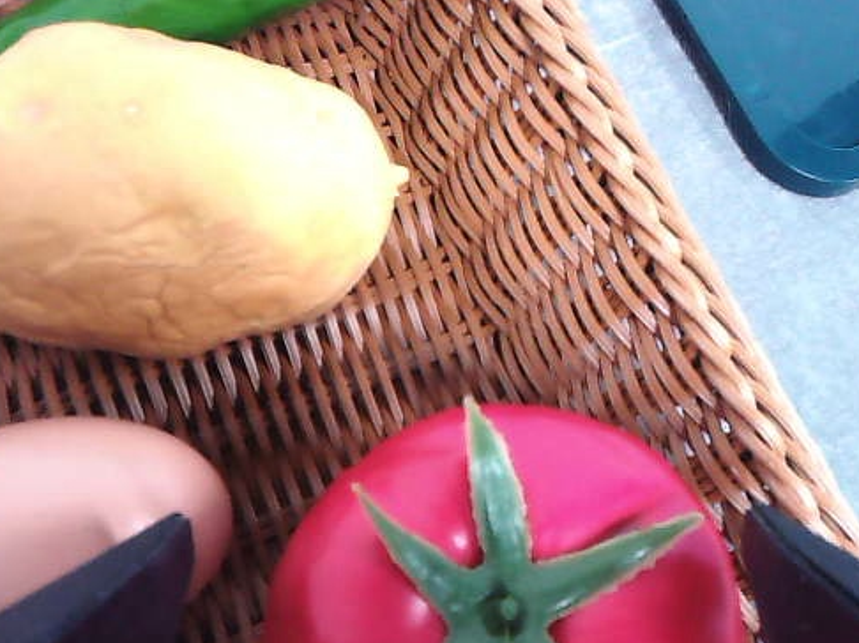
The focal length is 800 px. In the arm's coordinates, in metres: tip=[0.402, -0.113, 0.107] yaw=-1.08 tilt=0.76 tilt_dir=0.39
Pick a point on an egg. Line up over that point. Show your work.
Egg: pixel (43, 506)
Where the gripper would land: (477, 531)
Gap right in the picture: about -0.075 m
Gap up in the picture: about 0.008 m
Picture right, in the arm's axes = (cos(yaw), sin(yaw)) = (cos(-1.08), sin(-1.08)) = (0.471, -0.882)
Picture up, in the arm's axes = (-sin(yaw), cos(yaw)) = (0.882, 0.471)
Move = gap right * picture right + gap up * picture up = -0.075 * (0.471, -0.882) + 0.008 * (0.882, 0.471) = (-0.028, 0.070) m
Target = tip + move = (0.402, -0.113) + (-0.028, 0.070) = (0.374, -0.043) m
Distance to move = sqrt((-0.028)^2 + 0.070^2) = 0.075 m
Lined up to begin with (within 0.02 m)? 0.075 >= 0.02, so no
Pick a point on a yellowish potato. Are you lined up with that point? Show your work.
Yellowish potato: pixel (140, 186)
Where the gripper would land: (477, 531)
Gap right in the picture: about -0.059 m
Gap up in the picture: about 0.061 m
Picture right, in the arm's axes = (cos(yaw), sin(yaw)) = (cos(-1.08), sin(-1.08)) = (0.471, -0.882)
Picture up, in the arm's axes = (-sin(yaw), cos(yaw)) = (0.882, 0.471)
Move = gap right * picture right + gap up * picture up = -0.059 * (0.471, -0.882) + 0.061 * (0.882, 0.471) = (0.026, 0.081) m
Target = tip + move = (0.402, -0.113) + (0.026, 0.081) = (0.428, -0.032) m
Distance to move = sqrt(0.026^2 + 0.081^2) = 0.085 m
Lined up (within 0.02 m)? 0.085 >= 0.02, so no
